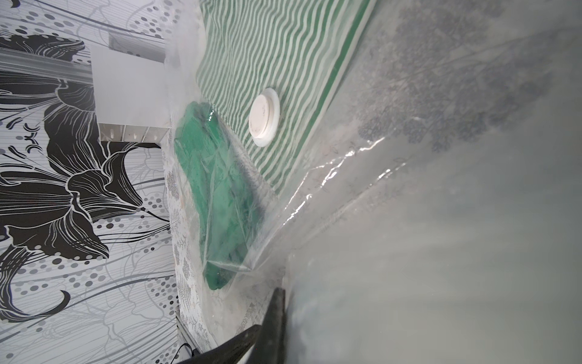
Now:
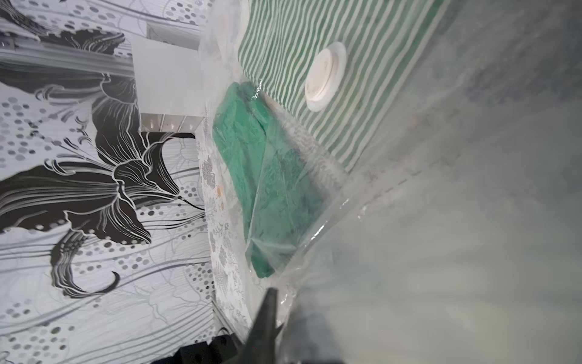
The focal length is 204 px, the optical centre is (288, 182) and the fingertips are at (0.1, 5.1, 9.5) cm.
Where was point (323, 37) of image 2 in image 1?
[262, 80]
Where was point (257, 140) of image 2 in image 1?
[212, 159]
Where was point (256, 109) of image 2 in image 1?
[210, 130]
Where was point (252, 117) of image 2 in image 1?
[207, 137]
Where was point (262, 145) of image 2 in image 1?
[216, 164]
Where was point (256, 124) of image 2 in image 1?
[211, 144]
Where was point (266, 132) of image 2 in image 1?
[220, 153]
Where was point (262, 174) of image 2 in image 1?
[216, 190]
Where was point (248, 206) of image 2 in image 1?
[205, 219]
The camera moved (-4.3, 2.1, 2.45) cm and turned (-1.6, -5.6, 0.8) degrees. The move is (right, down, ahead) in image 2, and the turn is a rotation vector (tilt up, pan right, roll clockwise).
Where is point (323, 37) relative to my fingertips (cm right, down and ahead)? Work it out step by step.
Match in image 1: (262, 80)
Lens distortion: small
Corrected for the turn = (262, 80) rotated by (1.6, 5.6, -0.8) degrees = (280, 74)
Disparity in x = 280 - 323 = -43 px
Pixels from centre = 280 - 288 = -8 px
Depth = (focal length · move right - pixels from centre · move ahead) / disparity = (204 · (-4.3) - (-8) · 2.45) / (-43) = (-877.2 - (-19.6)) / (-43) = -857.6 / (-43) = 19.9 cm
Right of the camera ≈ 3.4 cm
Down from the camera ≈ -13.2 cm
From the fingertips = (right, down, depth) - fingertips = (3.4, -13.2, 19.9) - (0.1, 5.1, 9.5) = (3.3, -18.3, 10.4) cm
Between the fingers? no
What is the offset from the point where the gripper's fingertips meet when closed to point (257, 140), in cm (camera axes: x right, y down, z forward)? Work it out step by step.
Match in image 1: (212, 159)
Lens distortion: small
Corrected for the turn = (212, 159) rotated by (1.6, 5.6, -0.8) degrees = (233, 155)
Disparity in x = 233 - 257 = -24 px
Pixels from centre = 233 - 288 = -55 px
Depth = (focal length · move right - pixels from centre · move ahead) / disparity = (204 · (-4.3) - (-55) · 2.45) / (-24) = (-877.2 - (-134.75)) / (-24) = -742.45 / (-24) = 30.9 cm
Right of the camera ≈ -4.6 cm
Down from the camera ≈ -5.9 cm
From the fingertips = (right, down, depth) - fingertips = (-4.6, -5.9, 30.9) - (0.1, 5.1, 9.5) = (-4.7, -11.0, 21.4) cm
Between the fingers? no
